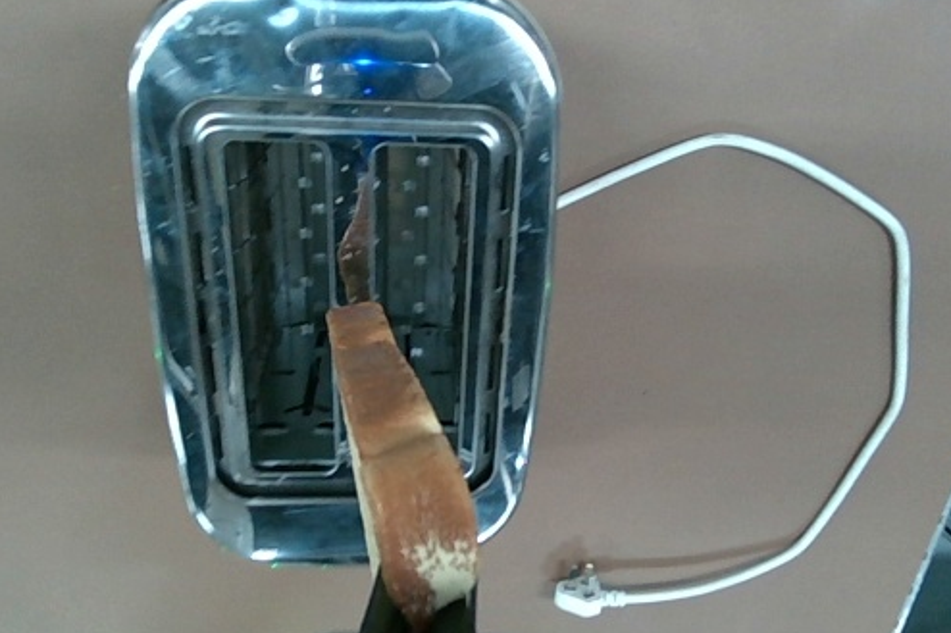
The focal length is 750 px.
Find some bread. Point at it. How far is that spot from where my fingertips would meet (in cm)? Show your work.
Where the fingertips would meet: pixel (431, 607), depth: about 16.4 cm
Bread: pixel (418, 510), depth: about 13.7 cm
Forward = object depth - fingertip depth = 13.7 - 16.4 = -2.7 cm
Right of the fingertips: about -0.1 cm
Down from the fingertips: about -2.8 cm
Total distance = sqrt(forward^2 + right^2 + down^2) = sqrt((-2.7)^2 + (-0.1)^2 + (-2.8)^2) = 3.9 cm
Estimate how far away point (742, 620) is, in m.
0.639
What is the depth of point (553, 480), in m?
0.553
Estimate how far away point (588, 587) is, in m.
0.585
